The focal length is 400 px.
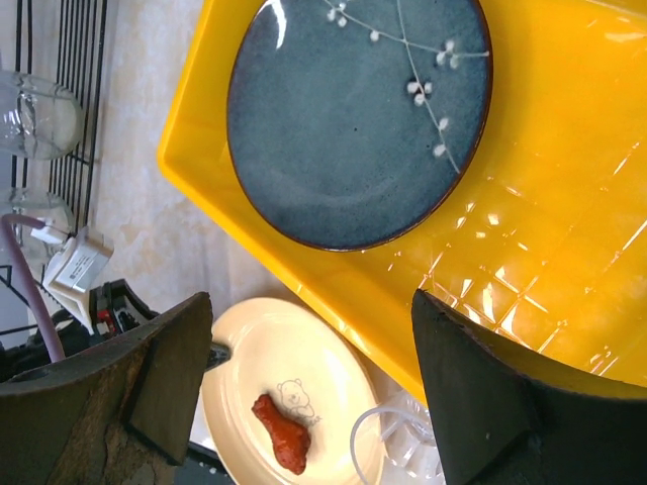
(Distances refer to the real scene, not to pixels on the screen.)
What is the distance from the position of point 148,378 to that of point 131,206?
1.429ft

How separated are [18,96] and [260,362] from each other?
0.394 meters

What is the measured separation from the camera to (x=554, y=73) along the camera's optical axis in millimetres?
230

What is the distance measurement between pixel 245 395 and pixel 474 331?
33.0cm

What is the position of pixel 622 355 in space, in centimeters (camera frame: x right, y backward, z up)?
(17.1, -22.3, -6.2)

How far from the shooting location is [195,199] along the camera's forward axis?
12.56 inches

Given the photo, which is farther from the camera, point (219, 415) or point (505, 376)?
point (219, 415)

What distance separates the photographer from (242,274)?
1.260ft

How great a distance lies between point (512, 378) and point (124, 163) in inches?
19.81

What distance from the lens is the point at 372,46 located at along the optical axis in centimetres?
27.9

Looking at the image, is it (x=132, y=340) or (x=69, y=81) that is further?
(x=69, y=81)

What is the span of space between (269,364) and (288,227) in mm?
137

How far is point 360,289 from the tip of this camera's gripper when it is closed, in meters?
0.144

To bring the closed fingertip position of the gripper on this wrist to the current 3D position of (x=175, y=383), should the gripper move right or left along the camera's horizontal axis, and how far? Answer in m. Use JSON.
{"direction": "left", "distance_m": 0.037}

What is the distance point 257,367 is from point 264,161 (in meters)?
0.191

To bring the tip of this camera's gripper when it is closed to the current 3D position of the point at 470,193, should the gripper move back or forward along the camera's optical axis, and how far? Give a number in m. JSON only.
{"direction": "forward", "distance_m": 0.112}

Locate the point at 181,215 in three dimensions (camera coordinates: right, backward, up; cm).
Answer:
(-15.3, -42.6, 3.2)

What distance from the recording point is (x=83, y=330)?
31.5 cm

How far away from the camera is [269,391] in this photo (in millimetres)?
370

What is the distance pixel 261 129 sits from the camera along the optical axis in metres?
0.331

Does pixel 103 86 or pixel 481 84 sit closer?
pixel 481 84

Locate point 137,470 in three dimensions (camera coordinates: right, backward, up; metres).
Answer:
(-0.041, -0.086, -0.049)

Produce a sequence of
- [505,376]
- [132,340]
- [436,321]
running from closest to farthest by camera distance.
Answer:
[505,376] → [132,340] → [436,321]

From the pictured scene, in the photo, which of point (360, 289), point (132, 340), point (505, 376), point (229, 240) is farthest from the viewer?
point (229, 240)

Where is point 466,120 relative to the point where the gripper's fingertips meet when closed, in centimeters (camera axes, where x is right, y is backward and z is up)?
(8.9, -8.6, 9.5)

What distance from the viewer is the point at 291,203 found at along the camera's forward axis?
1.039 ft

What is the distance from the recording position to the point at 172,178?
333 millimetres
